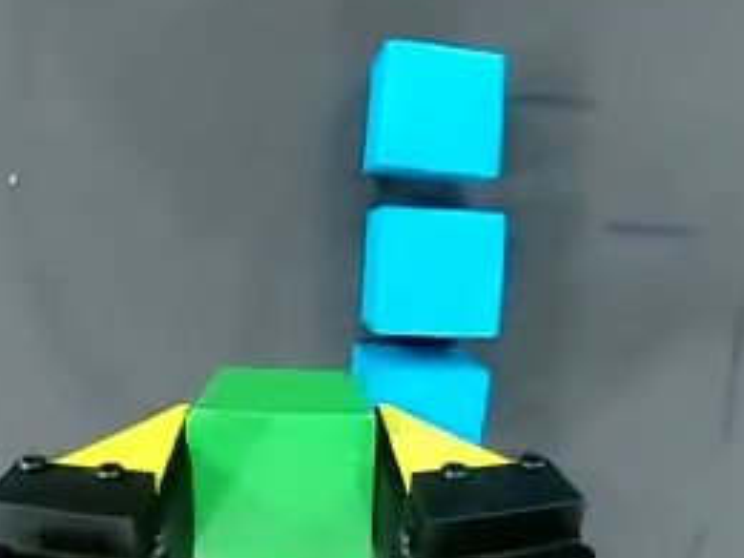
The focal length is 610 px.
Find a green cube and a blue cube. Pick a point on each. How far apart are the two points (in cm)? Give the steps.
Green cube: pixel (281, 436), depth: about 9.0 cm
Blue cube: pixel (436, 98), depth: about 13.9 cm
Offset across the image: about 7.0 cm
Depth offset = 13.9 - 9.0 = 4.9 cm
Distance = sqrt(offset across the image^2 + depth offset^2) = sqrt(7.0^2 + 4.9^2) = 8.5 cm
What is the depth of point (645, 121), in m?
0.167
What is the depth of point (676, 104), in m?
0.168
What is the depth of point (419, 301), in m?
0.136
